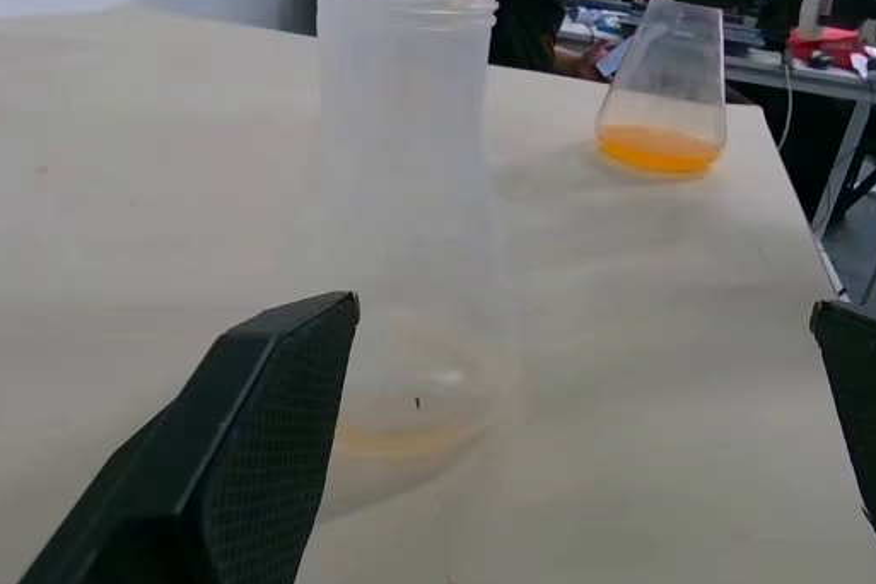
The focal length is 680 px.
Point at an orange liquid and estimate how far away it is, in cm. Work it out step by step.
Pixel: (644, 147)
Edge pixels: (600, 141), (716, 158)
Size in pixels = sqrt((716 - 600)^2 + (158 - 141)^2) = 117 px
Real size: about 7.9 cm
Distance = focal length * real size / size in pixels = 680 * 7.9 / 117 = 45.9 cm
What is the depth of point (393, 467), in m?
0.189
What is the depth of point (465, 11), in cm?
14.3
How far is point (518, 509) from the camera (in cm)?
18.1
